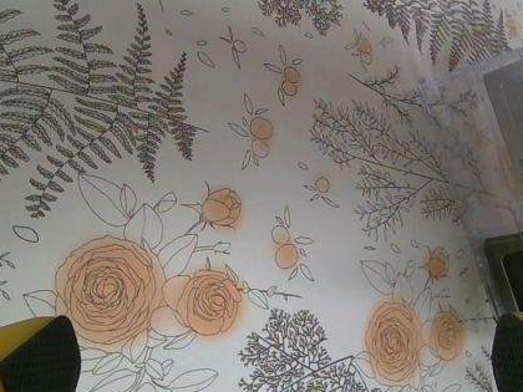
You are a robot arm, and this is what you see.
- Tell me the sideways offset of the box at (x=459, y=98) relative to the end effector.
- Roughly 12.2 cm right for the box at (x=459, y=98).
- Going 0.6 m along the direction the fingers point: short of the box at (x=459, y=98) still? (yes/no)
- no
